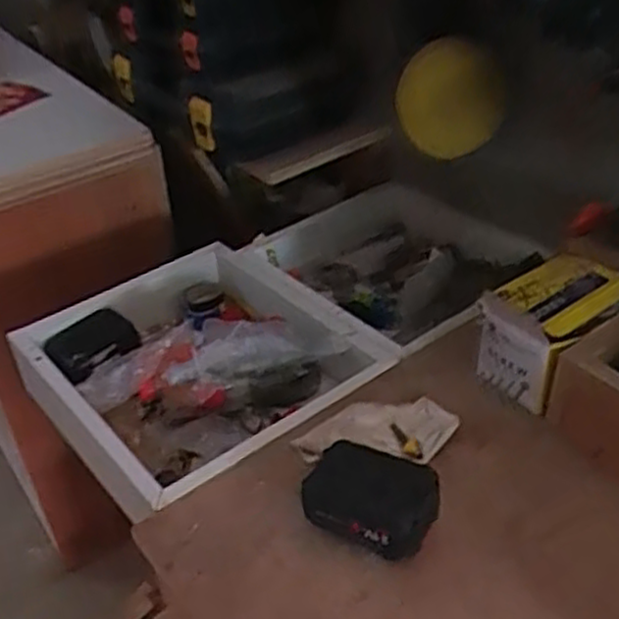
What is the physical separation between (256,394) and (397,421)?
0.225 metres

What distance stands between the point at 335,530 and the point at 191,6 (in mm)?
805

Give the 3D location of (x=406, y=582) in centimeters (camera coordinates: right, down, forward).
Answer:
(8.4, 23.8, 66.0)

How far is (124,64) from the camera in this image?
1256mm

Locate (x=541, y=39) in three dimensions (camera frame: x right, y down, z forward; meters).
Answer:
(0.236, -0.275, 0.793)

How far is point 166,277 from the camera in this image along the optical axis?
1.088 meters

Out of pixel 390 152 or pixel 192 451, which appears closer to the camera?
pixel 192 451

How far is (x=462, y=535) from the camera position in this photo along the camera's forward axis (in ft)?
2.262

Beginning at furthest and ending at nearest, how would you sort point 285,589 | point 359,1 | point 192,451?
1. point 359,1
2. point 192,451
3. point 285,589

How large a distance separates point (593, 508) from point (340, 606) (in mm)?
256

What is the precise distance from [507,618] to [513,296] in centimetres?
34.5

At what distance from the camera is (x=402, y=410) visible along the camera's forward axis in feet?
2.686

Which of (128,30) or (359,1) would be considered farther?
(128,30)

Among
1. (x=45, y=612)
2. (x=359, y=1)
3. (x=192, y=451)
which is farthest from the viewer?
(x=45, y=612)

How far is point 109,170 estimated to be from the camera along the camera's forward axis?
119.4 centimetres

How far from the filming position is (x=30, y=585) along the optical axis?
1.560 metres

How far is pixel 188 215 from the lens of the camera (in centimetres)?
127.8

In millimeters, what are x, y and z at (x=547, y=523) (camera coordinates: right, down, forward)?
(219, 197, 705)

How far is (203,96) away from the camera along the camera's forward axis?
111.8 cm

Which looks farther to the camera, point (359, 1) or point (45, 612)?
point (45, 612)

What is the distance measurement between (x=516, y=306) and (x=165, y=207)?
2.167 feet

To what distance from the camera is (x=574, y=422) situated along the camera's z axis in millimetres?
782

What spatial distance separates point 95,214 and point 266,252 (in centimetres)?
29.7
